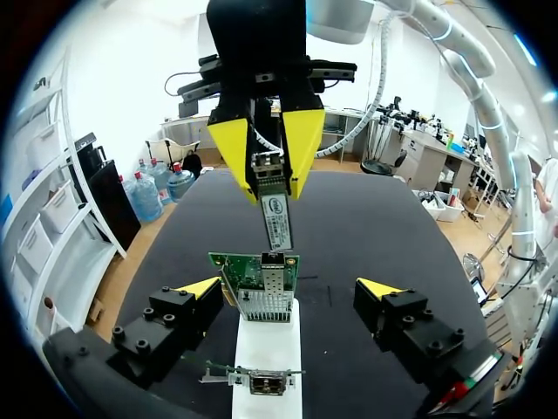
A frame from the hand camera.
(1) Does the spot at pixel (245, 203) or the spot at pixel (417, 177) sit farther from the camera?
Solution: the spot at pixel (417, 177)
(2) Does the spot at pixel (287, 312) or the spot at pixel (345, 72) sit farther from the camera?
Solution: the spot at pixel (287, 312)
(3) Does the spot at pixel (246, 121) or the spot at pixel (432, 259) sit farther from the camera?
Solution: the spot at pixel (432, 259)
